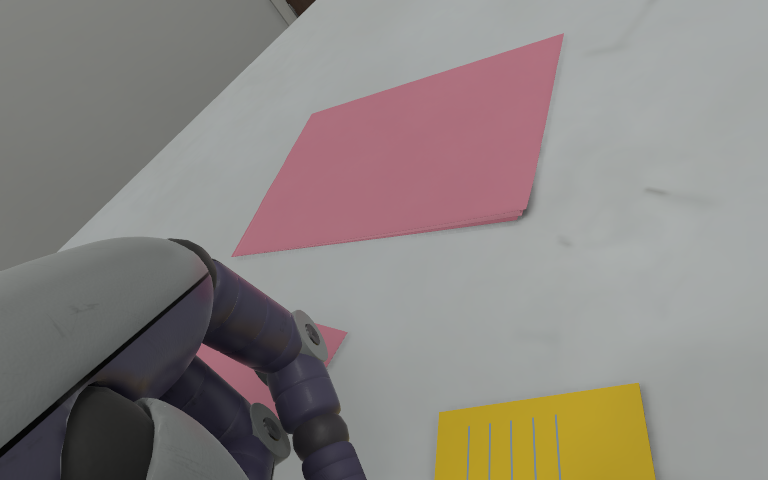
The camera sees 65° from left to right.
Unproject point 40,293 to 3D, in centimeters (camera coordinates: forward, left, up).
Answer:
(8.2, 4.7, -0.7)

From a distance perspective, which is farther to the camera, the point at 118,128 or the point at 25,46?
the point at 118,128

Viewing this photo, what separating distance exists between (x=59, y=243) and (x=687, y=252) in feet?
7.822

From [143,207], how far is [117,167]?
1.893 meters

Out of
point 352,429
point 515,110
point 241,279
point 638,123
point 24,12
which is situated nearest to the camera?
point 241,279

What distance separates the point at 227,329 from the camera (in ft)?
0.472

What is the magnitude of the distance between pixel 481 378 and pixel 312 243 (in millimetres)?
160

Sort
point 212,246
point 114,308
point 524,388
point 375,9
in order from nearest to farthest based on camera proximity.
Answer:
point 114,308 < point 524,388 < point 212,246 < point 375,9

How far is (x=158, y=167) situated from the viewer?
0.605m

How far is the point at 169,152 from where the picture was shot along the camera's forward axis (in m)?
0.616

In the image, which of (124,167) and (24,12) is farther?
(124,167)

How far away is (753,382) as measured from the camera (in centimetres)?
18.7

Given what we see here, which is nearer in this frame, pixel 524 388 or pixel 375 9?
pixel 524 388

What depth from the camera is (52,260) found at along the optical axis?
0.313ft

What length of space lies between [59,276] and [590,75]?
306mm

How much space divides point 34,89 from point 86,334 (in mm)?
2333

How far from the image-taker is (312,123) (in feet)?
1.567

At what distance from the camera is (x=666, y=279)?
0.741 feet

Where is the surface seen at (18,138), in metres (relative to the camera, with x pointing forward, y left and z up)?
(2.052, 1.253, 0.348)

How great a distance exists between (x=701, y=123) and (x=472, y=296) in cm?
12.7

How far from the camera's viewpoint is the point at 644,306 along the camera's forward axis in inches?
8.80

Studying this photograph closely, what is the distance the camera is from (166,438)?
3.08 inches

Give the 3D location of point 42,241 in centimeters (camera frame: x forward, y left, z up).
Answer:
(218.1, 124.4, -0.5)
